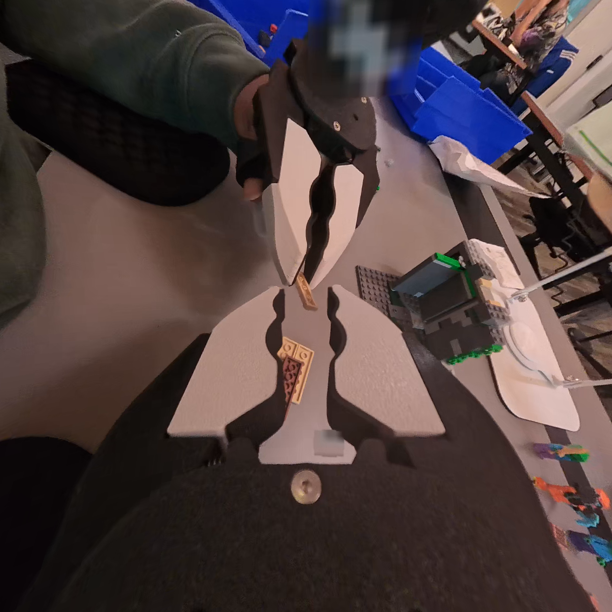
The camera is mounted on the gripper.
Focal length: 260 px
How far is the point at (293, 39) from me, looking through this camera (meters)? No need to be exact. about 0.15 meters
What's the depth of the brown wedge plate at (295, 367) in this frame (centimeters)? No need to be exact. about 21 centimeters
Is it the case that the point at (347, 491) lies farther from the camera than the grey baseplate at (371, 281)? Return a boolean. false
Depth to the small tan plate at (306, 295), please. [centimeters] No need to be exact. about 15 centimeters
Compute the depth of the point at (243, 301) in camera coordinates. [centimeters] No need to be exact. about 23 centimeters
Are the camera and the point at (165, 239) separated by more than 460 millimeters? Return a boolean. false
